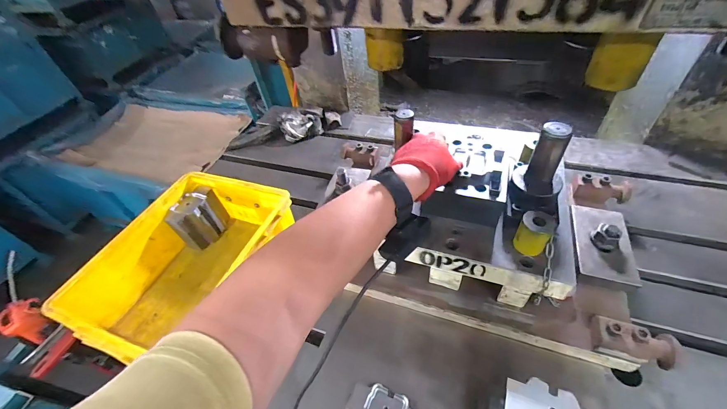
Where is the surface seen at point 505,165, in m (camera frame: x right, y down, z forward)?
(0.227, -0.062, 0.490)

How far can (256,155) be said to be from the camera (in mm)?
938

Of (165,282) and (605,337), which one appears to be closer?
(605,337)

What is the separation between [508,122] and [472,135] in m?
0.52

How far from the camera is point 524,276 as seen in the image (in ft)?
1.42

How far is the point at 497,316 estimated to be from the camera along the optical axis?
483 mm

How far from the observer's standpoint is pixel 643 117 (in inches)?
33.27

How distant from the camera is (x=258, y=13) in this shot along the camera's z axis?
0.981ft

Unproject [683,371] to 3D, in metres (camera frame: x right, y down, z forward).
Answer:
(0.499, 0.260, 0.477)

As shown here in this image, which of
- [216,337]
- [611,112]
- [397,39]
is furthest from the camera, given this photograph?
[611,112]

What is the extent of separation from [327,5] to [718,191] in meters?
0.92

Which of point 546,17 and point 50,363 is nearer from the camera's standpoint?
point 546,17

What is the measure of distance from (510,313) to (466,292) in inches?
2.82

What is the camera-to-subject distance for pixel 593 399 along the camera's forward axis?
43.3 centimetres

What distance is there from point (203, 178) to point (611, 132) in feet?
4.11

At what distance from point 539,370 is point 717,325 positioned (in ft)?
1.08

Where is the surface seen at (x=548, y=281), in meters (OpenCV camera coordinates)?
(0.253, 0.105, 0.419)

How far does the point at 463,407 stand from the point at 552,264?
0.784 feet

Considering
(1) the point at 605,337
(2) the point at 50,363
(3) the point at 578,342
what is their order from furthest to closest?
(2) the point at 50,363
(3) the point at 578,342
(1) the point at 605,337

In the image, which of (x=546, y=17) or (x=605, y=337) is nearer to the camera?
(x=546, y=17)

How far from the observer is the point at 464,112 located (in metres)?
1.50

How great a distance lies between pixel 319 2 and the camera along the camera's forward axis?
0.27m

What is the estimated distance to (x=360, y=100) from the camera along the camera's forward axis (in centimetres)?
114.4
